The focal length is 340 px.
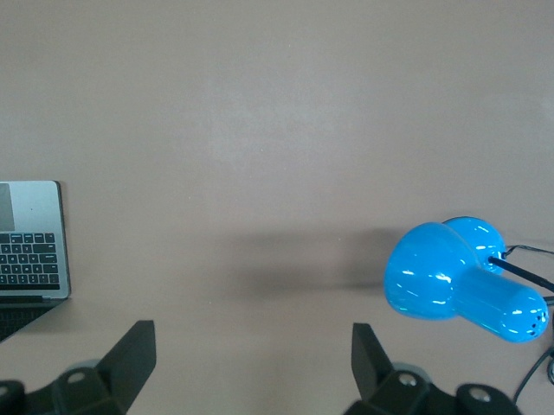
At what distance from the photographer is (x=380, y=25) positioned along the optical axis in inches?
21.16

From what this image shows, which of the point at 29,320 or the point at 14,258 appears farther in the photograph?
the point at 14,258

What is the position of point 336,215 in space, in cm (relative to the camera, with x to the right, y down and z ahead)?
(9.8, 1.2, 57.6)

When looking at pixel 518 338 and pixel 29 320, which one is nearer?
pixel 518 338

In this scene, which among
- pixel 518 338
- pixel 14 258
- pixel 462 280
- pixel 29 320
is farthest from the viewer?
pixel 14 258

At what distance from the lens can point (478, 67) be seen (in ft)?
1.780

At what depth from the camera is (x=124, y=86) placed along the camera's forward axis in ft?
1.829

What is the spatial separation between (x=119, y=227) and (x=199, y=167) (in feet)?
0.585

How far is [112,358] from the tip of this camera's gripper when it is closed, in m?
0.068

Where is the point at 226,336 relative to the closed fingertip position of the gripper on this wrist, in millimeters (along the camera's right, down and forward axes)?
(-85, 172, 442)

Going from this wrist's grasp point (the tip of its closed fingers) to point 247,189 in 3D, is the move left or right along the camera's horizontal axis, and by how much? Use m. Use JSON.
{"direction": "left", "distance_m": 0.044}

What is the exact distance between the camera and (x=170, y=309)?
0.601 m

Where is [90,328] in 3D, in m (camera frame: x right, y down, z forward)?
(-0.346, 0.221, 0.609)

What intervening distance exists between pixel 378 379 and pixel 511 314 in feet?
0.803

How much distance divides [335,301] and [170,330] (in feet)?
0.996

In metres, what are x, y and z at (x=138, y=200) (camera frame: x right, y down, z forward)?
(-0.245, -0.015, 0.579)

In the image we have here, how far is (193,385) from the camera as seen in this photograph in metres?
0.617

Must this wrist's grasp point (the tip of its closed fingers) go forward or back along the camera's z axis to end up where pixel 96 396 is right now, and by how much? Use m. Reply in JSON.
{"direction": "back", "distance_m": 0.069}

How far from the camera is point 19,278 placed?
594mm

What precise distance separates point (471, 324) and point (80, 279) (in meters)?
0.708

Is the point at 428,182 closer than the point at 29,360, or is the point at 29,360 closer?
the point at 428,182

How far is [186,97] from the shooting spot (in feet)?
1.829

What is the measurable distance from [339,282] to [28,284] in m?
0.555

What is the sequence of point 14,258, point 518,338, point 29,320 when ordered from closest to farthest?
point 518,338
point 29,320
point 14,258

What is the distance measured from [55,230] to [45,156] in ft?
0.422

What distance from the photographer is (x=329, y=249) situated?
584 mm

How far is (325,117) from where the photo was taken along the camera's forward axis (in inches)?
21.93
